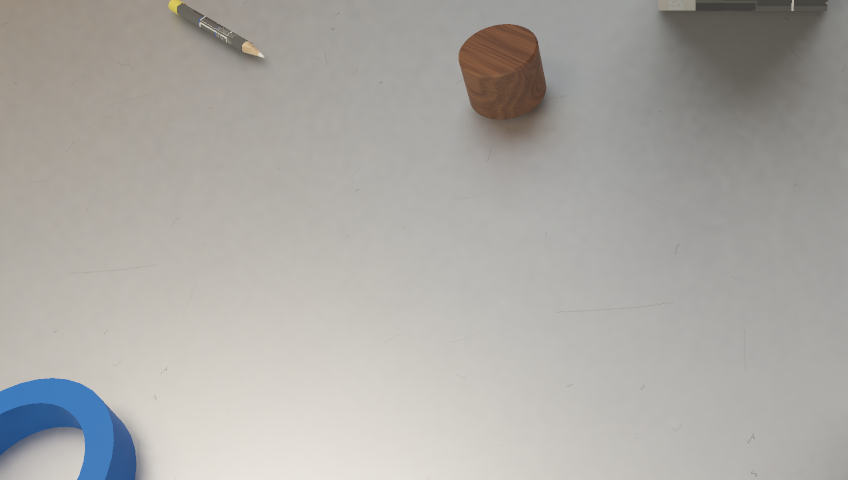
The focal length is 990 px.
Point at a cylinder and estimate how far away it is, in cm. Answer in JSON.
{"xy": [503, 71], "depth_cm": 56.0}
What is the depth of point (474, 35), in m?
0.587
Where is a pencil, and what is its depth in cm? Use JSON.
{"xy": [214, 28], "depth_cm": 70.4}
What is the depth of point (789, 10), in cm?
58.6
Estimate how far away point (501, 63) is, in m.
0.565
